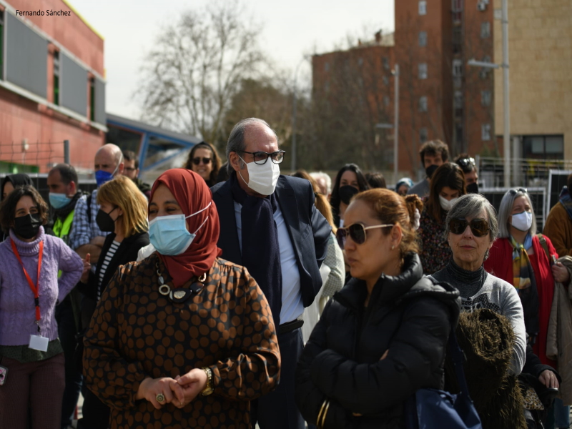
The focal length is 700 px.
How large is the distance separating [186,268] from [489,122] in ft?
232

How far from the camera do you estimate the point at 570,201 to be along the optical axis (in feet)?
22.9

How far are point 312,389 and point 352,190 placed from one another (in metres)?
4.81

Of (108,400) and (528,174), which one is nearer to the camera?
(108,400)

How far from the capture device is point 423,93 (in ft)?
221

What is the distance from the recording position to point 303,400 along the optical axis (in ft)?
9.98

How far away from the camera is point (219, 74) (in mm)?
52094

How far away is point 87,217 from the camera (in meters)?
6.51

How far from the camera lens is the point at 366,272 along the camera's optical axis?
10.0ft

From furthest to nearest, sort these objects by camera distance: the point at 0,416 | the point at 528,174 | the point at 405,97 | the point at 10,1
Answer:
the point at 405,97 > the point at 10,1 > the point at 528,174 > the point at 0,416

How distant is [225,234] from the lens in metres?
4.04

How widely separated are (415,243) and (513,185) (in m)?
16.8

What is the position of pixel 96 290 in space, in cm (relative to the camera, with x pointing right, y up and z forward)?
(-153, -62, 564)

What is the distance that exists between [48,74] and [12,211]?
2366cm

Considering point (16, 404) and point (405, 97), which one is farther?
point (405, 97)

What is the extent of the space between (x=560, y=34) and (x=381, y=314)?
108 feet

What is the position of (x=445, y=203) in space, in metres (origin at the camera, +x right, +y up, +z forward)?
(1.38, 0.10, 6.02)

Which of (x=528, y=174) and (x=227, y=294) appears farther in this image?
(x=528, y=174)

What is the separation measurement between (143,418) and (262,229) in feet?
4.29

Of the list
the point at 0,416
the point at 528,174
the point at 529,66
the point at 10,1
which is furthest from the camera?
the point at 529,66

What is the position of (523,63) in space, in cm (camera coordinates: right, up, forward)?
(1130, 717, 3316)

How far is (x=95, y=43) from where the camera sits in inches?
1372

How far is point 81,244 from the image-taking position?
6.38 meters
